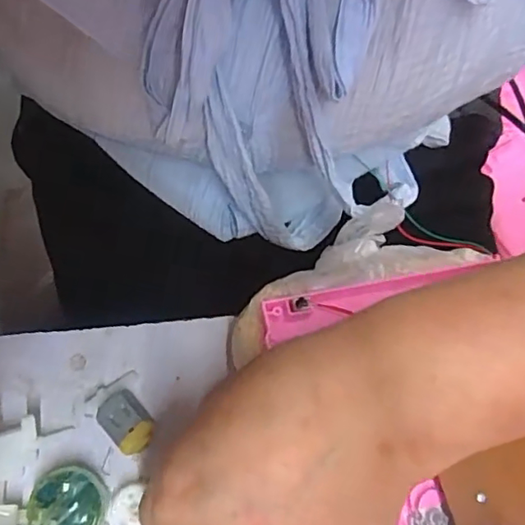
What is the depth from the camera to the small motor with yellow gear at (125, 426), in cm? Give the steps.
Edge pixels: (105, 397), (146, 447)
True span parallel to the image plane ≈ 3.2 cm
Apparent span = √((146 − 105)² + (447 − 397)²) = 65 px
Focal length ≈ 550 px
Distance from the camera = focal length × true span ÷ apparent span = 550 × 3.2 ÷ 65 = 27.1 cm
